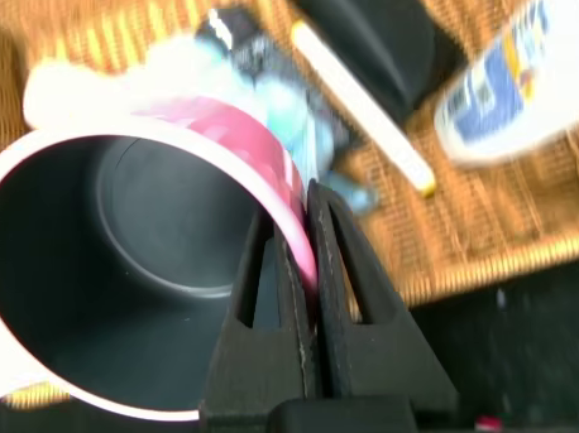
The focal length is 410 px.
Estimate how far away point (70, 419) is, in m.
0.30
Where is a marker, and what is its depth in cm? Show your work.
Position in the image: (379, 128)
Edges: (292, 28), (434, 189)
Size in the image = sqrt((434 - 292)^2 + (189 - 28)^2) = 215 px
Real size: about 16.0 cm
Depth = focal length * real size / size in the image = 410 * 16.0 / 215 = 30.5 cm
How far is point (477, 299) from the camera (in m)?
0.27
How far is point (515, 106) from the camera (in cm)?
19.5
